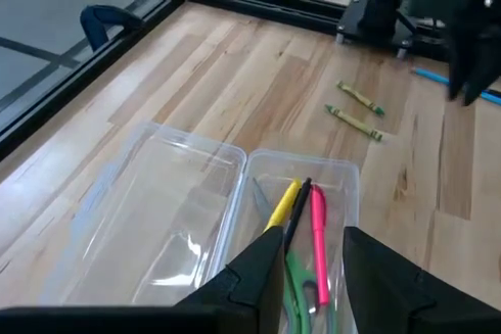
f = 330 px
Input: How far away is the pink pen @ x=318, y=245 from the hand's fingertips?
Output: 9.9 inches
Input: Is the yellow pen @ x=284, y=205 beyond where the jaws end up after a 20 inches advance along their pointing direction?
Output: no
